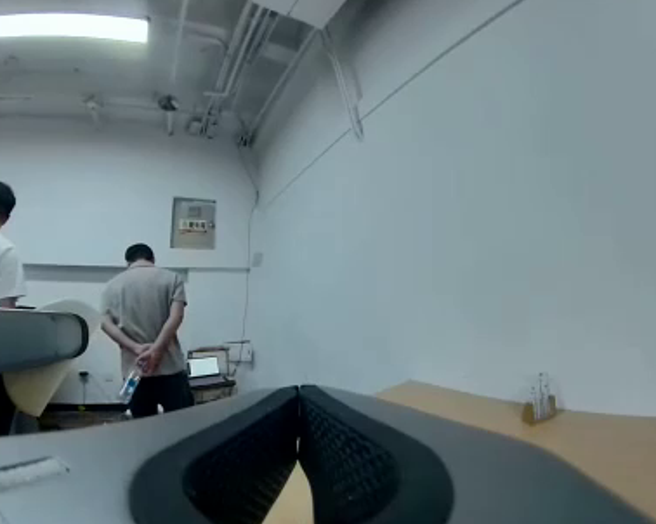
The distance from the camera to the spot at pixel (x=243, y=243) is 2.54 metres.
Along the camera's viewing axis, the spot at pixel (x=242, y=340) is 2.43 metres out.
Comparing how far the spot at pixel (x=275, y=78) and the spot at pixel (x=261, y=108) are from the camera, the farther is the spot at pixel (x=261, y=108).
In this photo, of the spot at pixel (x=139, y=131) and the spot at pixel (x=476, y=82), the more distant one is the spot at pixel (x=139, y=131).
